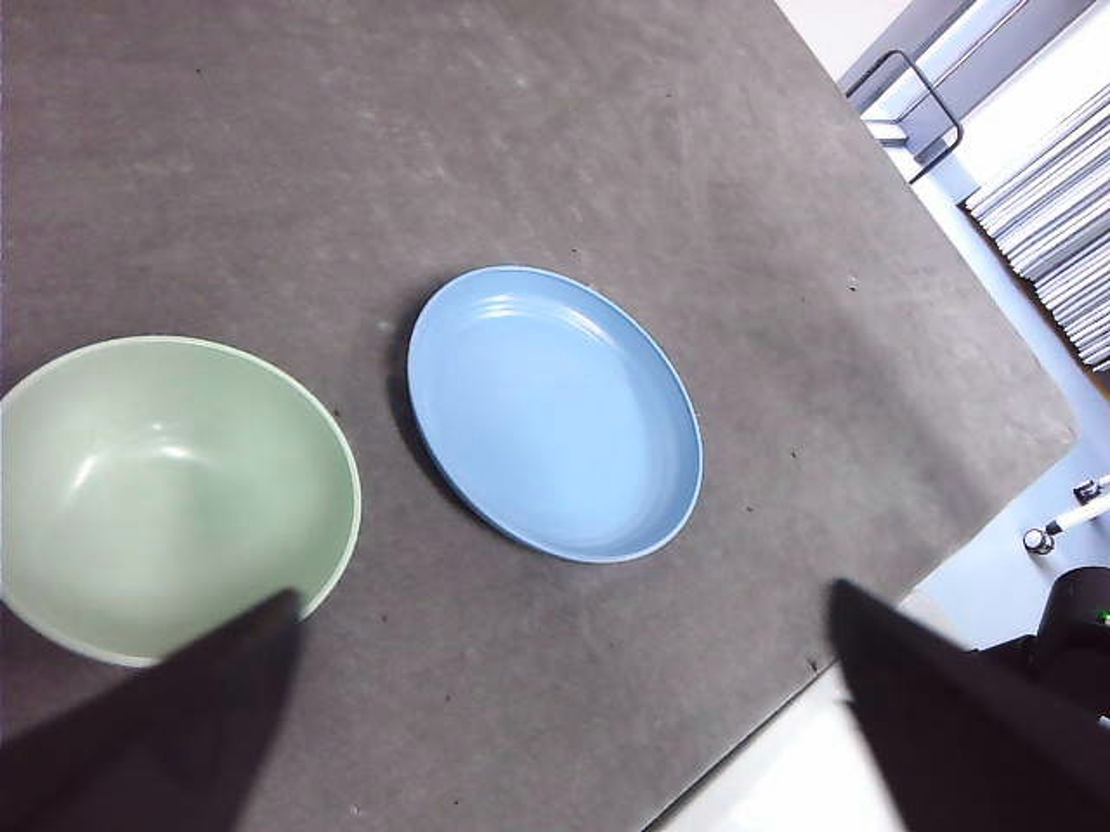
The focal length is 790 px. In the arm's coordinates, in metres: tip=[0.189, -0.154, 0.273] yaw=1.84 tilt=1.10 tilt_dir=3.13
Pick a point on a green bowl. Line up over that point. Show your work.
Green bowl: pixel (179, 481)
Spot straight below the gripper: below the picture
Error right in the picture ≈ -0.072 m
Error up in the picture ≈ 0.146 m
Picture right, in the arm's axes = (cos(yaw), sin(yaw)) = (cos(1.84), sin(1.84)) = (-0.266, 0.964)
Picture up, in the arm's axes = (-sin(yaw), cos(yaw)) = (-0.964, -0.266)
Move = error right × picture right + error up × picture up = -0.072 × (-0.266, 0.964) + 0.146 × (-0.964, -0.266) = (-0.122, -0.108) m
Goal = tip + move = (0.189, -0.154) + (-0.122, -0.108) = (0.067, -0.262) m
Length of the move = √((-0.122)² + (-0.108)²) = 0.163 m
Lined up to begin with (within 0.02 m)? 0.163 ≥ 0.02, so no
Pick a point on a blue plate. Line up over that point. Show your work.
Blue plate: pixel (557, 420)
Spot straight below the gripper: below the picture
Error right in the picture ≈ 0.116 m
Error up in the picture ≈ 0.245 m
Picture right, in the arm's axes = (cos(yaw), sin(yaw)) = (cos(1.84), sin(1.84)) = (-0.266, 0.964)
Picture up, in the arm's axes = (-sin(yaw), cos(yaw)) = (-0.964, -0.266)
Move = error right × picture right + error up × picture up = 0.116 × (-0.266, 0.964) + 0.245 × (-0.964, -0.266) = (-0.267, 0.047) m
Goal = tip + move = (0.189, -0.154) + (-0.267, 0.047) = (-0.078, -0.107) m
Length of the move = √((-0.267)² + 0.047²) = 0.271 m
Lined up to begin with (within 0.02 m)? 0.271 ≥ 0.02, so no
